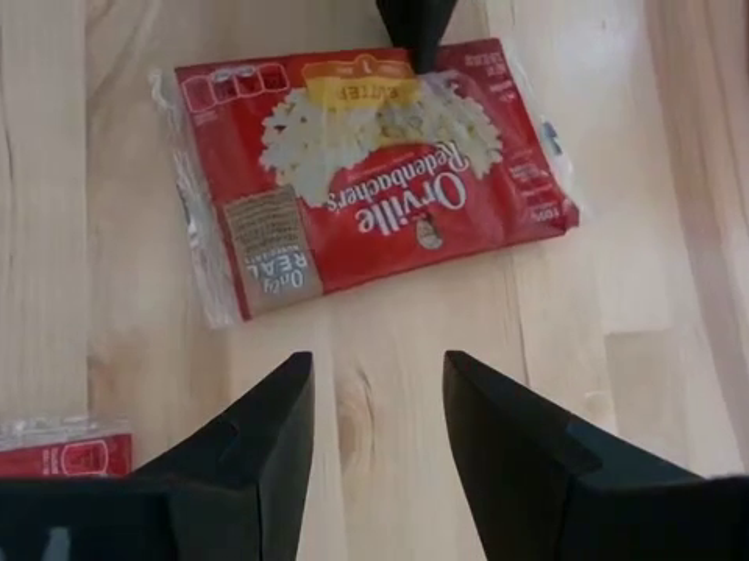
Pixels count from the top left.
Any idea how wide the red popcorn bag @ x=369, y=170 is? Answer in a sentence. The red popcorn bag @ x=369, y=170 is approximately 0.10 metres in width.
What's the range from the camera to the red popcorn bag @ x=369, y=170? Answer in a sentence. From the viewpoint of this photo, the red popcorn bag @ x=369, y=170 is 0.21 metres away.
